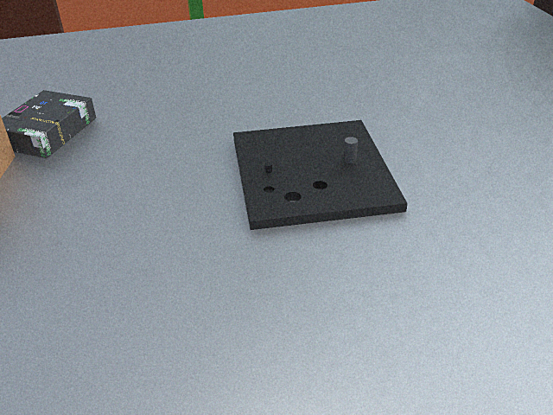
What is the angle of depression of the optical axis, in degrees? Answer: 38 degrees.
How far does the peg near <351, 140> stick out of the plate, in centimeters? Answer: 1.9 centimeters.
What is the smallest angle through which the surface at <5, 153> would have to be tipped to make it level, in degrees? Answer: 90 degrees.
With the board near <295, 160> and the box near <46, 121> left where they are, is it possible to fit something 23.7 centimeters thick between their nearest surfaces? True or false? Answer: False.
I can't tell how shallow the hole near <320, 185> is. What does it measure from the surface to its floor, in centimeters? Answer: 0.7 centimeters.
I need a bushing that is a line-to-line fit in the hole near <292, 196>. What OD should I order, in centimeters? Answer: 1.3 centimeters.
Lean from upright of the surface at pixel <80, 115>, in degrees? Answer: 0 degrees.
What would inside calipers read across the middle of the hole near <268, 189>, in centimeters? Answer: 0.9 centimeters.
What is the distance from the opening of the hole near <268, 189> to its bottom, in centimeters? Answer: 0.3 centimeters.
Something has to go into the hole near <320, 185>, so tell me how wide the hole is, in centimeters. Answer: 1.2 centimeters.
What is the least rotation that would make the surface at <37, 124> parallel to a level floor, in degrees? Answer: 0 degrees.
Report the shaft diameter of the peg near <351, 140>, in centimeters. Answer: 1.1 centimeters.
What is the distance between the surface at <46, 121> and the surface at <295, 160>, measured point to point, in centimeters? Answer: 22.9 centimeters.
